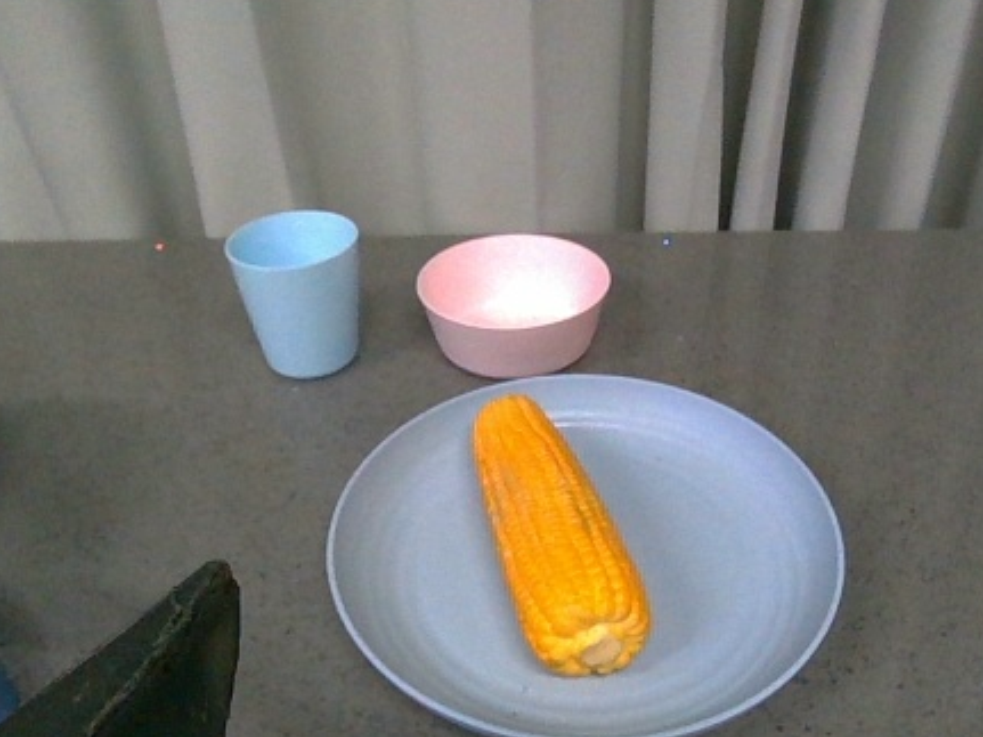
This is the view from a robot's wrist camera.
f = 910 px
[request] How far must the arm move sideways so the gripper is aligned with the plate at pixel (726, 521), in mm? Use a full sentence.
[reply] The TCP must translate sideways to align with the plate, by 82 mm to the right.
[request] wrist view, how much up or down to line the jaws with the corn, in mm? Use a full sentence.
[reply] The TCP, moving up or down in the tool frame to center on the corn, needs to go 175 mm down.
[request] how far is the corn in front of gripper along the direction its pointing
Report lengths in mm. Use a full sentence.
[reply] Measured along the approach axis, the fingertips are short of the corn by 190 mm.
[request] find the forward offset of the plate from the fingertips along the gripper's axis
Report lengths in mm. Use a full sentence.
[reply] Along where the gripper points, the separation between its tips and the plate is 268 mm.
